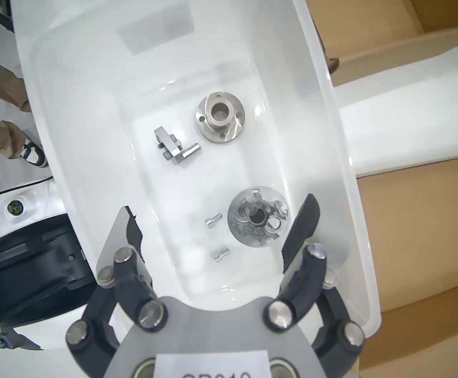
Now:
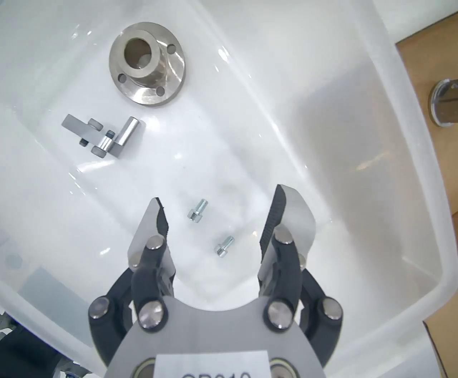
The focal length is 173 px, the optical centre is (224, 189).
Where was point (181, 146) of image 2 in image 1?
[220, 173]
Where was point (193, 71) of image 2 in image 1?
[245, 131]
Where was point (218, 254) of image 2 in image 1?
[214, 259]
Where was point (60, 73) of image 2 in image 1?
[163, 98]
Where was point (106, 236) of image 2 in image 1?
[138, 214]
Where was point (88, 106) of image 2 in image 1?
[172, 126]
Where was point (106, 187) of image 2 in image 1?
[157, 180]
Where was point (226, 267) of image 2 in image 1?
[215, 273]
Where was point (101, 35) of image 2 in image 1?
[200, 89]
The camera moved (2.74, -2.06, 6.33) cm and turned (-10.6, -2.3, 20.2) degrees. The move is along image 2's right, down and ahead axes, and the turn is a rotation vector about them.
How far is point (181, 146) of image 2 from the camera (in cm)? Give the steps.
Same point in image 1: (220, 173)
Lens distortion: small
Without the rotation = (220, 173) rotated by (10.6, 2.3, -20.2) degrees = (216, 142)
Parallax in x = 216 - 181 = 35 px
Pixels from centre = 216 - 224 = -8 px
Depth = (focal length × move right - pixels from centre × move ahead) / parallax = (173 × 2.74 - (-8) × 6.33) / 35 = (474.02 - (-50.64)) / 35 = 524.66 / 35 = 15.0 cm
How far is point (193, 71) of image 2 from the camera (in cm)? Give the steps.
Same point in image 1: (245, 131)
Lens distortion: too large to triangulate
Depth by eye ≈ 13.7 cm
